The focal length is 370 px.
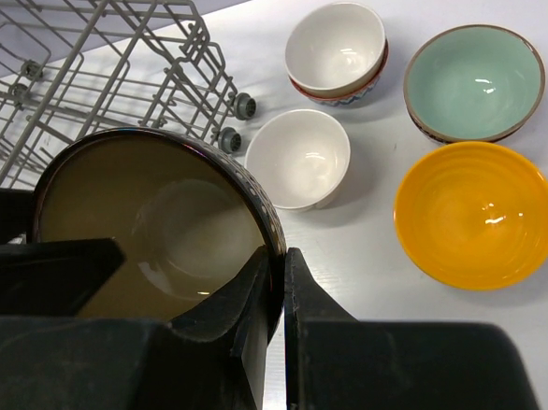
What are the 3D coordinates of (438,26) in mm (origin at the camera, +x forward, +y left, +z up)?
(451, -207, 225)

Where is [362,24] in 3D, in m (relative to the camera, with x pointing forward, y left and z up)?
(0.419, -0.102, 0.208)

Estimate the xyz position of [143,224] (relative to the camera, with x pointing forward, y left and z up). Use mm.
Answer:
(189, 66, -10)

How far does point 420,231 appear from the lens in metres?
0.325

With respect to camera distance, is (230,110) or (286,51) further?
(230,110)

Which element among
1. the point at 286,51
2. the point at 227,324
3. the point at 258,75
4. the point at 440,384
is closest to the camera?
the point at 440,384

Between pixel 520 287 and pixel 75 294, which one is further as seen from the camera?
pixel 520 287

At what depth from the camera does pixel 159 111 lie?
0.549 meters

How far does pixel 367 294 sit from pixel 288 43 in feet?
0.982

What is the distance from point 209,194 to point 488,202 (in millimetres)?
266

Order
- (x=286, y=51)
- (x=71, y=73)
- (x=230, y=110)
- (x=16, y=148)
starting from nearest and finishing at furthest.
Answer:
(x=16, y=148), (x=286, y=51), (x=230, y=110), (x=71, y=73)

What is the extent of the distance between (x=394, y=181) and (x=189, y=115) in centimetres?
29.8

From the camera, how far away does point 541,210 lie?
29.1 cm

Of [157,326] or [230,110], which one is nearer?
[157,326]

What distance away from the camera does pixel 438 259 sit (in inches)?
12.48

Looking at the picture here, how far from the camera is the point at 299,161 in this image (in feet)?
1.464

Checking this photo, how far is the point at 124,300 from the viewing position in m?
0.180

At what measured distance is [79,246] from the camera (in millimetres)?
132

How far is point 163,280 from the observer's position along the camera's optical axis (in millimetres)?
192

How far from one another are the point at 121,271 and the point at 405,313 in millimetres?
284

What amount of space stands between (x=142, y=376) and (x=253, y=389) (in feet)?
0.170

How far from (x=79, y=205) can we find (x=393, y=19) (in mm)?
467

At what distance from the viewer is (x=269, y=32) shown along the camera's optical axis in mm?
546
